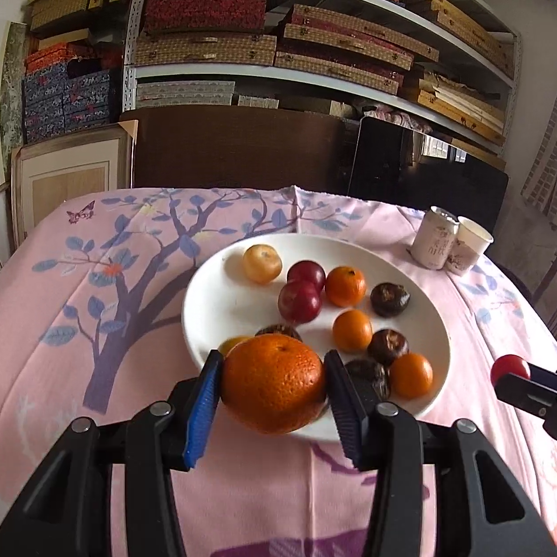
Query: I'd like to know the width of the orange fruit at [272, 385]. Measure in m. Digits only.
Result: 0.043
Query: What is the depth value of the dark brown fruit at [389, 299], in m? Digits only.
Result: 0.276
Query: From the dark brown fruit at [389, 299], how far is the white plate at [223, 304], in m? Digits only.
Result: 0.173
